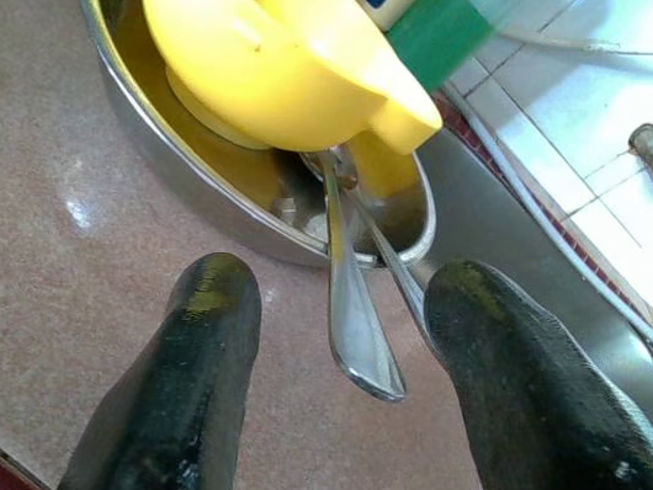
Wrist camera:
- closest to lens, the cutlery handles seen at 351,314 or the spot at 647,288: cutlery handles seen at 351,314
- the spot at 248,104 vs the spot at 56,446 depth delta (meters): 0.064
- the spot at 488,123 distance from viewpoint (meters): 0.564
